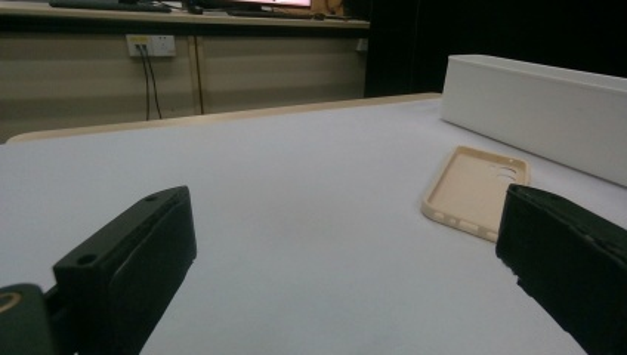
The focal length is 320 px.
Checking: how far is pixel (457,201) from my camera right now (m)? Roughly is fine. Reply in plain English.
Pixel (457,201) has a depth from the camera of 0.29 meters.
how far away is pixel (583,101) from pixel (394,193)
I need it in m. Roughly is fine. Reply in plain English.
The estimated distance from pixel (583,101) to pixel (394,193) is 0.24 meters.
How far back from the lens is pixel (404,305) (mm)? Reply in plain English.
The camera is separated from pixel (404,305) by 189 millimeters.
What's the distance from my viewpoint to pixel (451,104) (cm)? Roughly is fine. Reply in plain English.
The z-distance from the camera to pixel (451,104) is 48 centimeters.
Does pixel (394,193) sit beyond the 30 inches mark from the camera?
No.
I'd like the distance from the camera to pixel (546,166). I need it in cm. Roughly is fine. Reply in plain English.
Seen from the camera, pixel (546,166) lies at a depth of 38 centimeters.
